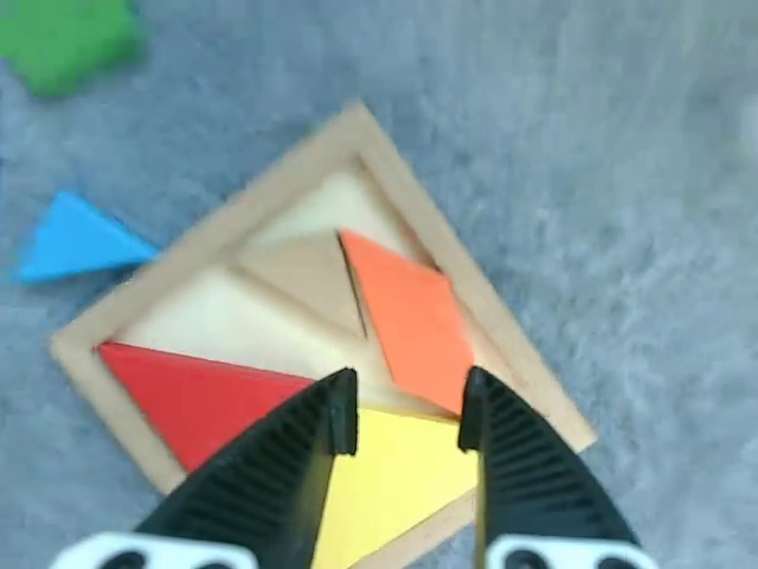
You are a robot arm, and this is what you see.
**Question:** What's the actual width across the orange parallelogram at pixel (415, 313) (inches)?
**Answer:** 1.0 inches

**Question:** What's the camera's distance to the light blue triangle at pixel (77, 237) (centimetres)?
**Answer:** 16.0 centimetres

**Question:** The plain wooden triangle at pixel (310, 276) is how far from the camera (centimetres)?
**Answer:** 16.3 centimetres

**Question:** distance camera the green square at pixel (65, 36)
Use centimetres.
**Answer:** 15.4 centimetres

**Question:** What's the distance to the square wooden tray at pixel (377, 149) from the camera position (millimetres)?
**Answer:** 155 millimetres

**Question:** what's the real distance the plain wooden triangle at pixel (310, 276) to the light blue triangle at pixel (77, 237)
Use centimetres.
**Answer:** 7.0 centimetres

